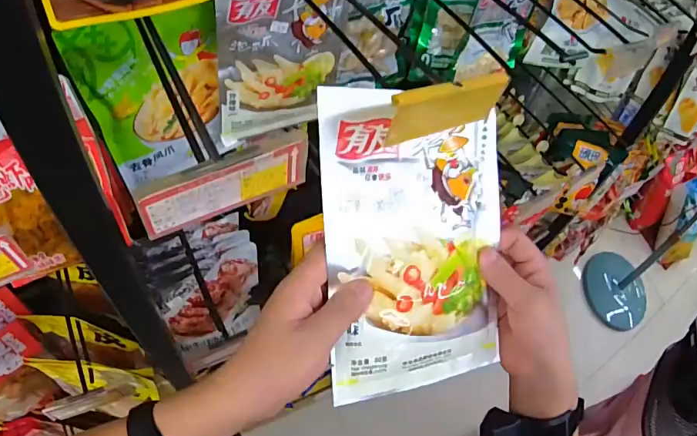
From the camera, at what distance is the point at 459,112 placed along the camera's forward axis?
12.57 inches

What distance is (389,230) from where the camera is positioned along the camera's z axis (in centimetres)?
33.3

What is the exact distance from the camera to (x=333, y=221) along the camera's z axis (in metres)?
0.324

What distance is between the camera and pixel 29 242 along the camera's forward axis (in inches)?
16.38

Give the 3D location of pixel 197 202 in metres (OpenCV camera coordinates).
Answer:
(-0.083, -0.009, 0.254)

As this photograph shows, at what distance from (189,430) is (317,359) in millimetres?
101

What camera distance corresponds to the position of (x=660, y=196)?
2.155 metres

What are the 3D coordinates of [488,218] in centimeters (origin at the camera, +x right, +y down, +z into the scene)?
(11.6, 0.0, 38.2)

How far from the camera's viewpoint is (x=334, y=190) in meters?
0.322

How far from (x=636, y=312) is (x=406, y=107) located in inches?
94.57

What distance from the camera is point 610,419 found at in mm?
1101

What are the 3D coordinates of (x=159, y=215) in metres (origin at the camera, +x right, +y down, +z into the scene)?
(-0.103, -0.001, 0.246)

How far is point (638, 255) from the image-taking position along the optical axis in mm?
2170

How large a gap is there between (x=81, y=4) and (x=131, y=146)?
0.264 metres

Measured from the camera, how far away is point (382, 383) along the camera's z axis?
0.343 metres
